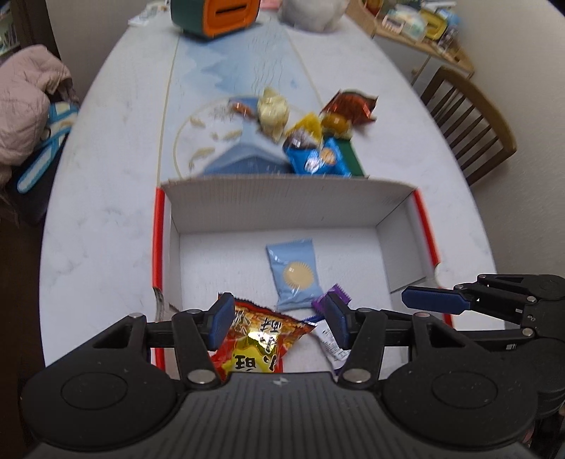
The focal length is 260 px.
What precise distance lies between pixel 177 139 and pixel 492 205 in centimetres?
122.2

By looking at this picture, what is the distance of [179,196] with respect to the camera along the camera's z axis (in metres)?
0.243

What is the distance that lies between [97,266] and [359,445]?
347 millimetres

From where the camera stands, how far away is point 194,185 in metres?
0.233

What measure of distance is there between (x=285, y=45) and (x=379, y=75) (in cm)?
25.9

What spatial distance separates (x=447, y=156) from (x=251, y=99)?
437mm

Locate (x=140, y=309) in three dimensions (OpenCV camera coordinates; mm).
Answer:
(-165, 88, 273)

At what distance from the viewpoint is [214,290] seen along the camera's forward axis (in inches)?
11.76

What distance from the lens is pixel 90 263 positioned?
0.911ft

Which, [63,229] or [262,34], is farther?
[262,34]

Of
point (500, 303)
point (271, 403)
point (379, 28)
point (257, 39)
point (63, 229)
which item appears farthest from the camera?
point (379, 28)

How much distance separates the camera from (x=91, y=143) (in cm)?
34.4

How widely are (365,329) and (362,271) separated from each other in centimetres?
26.9

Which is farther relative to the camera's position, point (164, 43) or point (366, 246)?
point (164, 43)

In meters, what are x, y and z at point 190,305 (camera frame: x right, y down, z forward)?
(-0.104, 0.082, 0.287)

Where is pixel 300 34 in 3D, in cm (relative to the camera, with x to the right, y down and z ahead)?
(5.9, -57.2, 59.2)

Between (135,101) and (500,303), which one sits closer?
(500,303)

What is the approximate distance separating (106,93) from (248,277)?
465 millimetres

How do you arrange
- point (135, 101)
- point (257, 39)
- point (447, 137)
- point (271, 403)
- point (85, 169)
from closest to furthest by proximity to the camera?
1. point (271, 403)
2. point (85, 169)
3. point (135, 101)
4. point (257, 39)
5. point (447, 137)

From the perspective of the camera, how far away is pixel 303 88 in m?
0.479

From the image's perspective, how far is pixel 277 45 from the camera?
541 millimetres

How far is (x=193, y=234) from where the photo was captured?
0.318 metres

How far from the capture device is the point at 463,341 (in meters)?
0.067
